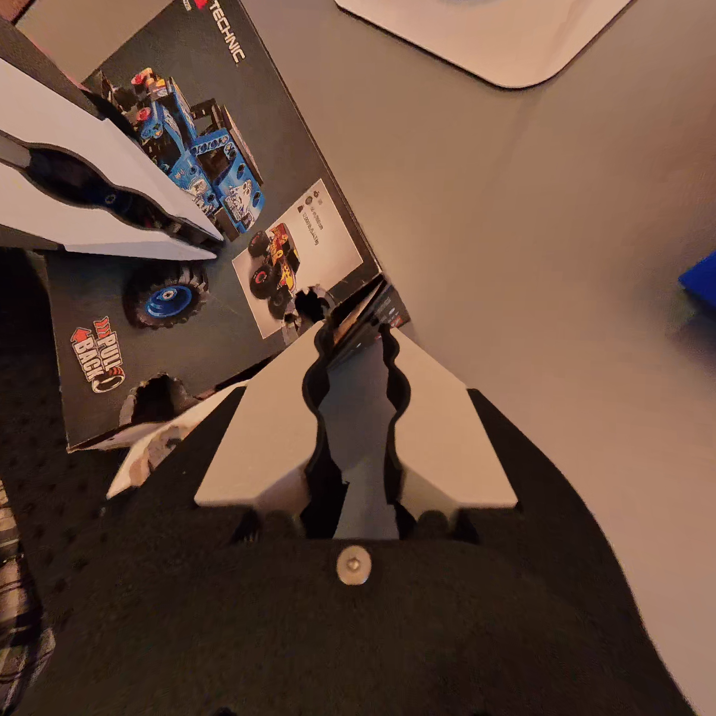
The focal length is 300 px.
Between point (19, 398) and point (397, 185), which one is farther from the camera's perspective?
point (19, 398)

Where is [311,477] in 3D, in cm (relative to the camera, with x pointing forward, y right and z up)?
(7.0, -1.1, -2.8)

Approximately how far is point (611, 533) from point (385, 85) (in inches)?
12.91

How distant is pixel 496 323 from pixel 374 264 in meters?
0.091

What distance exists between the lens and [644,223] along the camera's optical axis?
0.168 m

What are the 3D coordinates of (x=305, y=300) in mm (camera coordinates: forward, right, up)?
(147, -26, 28)

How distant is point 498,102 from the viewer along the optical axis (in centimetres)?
20.7

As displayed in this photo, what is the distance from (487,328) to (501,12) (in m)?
0.235

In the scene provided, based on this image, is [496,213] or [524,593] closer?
[524,593]

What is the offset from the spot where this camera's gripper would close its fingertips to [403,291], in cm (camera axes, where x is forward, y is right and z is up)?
(4.7, 3.0, 2.9)

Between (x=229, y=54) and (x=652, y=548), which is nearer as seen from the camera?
(x=652, y=548)

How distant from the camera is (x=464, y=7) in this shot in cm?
22.6

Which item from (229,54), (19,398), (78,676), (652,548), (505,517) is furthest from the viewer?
(19,398)

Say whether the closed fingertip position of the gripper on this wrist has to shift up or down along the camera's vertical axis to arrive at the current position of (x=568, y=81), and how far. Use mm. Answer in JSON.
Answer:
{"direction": "up", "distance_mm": 166}

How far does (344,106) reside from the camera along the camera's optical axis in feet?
0.799

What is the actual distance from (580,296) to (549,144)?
103 mm

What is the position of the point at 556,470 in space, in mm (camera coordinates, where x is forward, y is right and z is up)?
(69, 46, -26)

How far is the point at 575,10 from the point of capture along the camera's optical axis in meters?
0.200

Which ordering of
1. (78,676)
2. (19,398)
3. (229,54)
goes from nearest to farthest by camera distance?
(78,676) < (229,54) < (19,398)

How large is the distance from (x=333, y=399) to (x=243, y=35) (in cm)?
22.2

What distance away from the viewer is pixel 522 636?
0.042 meters

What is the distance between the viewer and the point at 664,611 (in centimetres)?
13.5

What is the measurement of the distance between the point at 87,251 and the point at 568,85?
0.985ft

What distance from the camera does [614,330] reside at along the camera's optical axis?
16.2cm

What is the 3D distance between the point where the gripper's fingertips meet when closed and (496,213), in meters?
0.124

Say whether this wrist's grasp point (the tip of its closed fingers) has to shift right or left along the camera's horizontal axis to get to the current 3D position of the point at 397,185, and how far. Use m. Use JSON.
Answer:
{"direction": "right", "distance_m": 0.028}

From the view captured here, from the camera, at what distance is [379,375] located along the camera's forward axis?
19.2 cm
